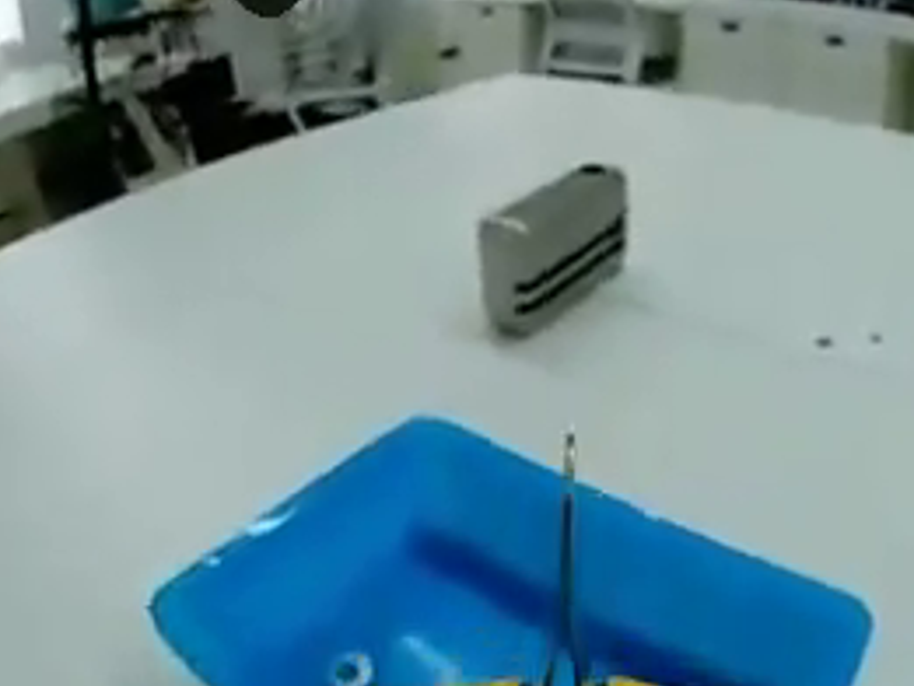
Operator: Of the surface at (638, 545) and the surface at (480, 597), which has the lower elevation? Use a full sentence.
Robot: The one that's lower is the surface at (480, 597).
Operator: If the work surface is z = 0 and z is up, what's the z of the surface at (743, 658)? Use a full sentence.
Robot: Measured up from the work surface, the surface at (743, 658) is at 1.9 centimetres.
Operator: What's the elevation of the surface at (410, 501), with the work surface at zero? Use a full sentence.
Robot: Relative to the work surface, the height of the surface at (410, 501) is 2.7 centimetres.
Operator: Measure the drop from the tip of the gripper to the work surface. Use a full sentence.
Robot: The fingertips are 9.0 centimetres off the work surface.
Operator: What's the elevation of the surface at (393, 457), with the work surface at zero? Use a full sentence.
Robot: Measured up from the work surface, the surface at (393, 457) is at 4.7 centimetres.
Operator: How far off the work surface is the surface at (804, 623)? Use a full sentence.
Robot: The surface at (804, 623) is 4.3 centimetres above the work surface.
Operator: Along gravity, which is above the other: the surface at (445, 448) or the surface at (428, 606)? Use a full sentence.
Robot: Of the surface at (445, 448) and the surface at (428, 606), the surface at (445, 448) is higher.
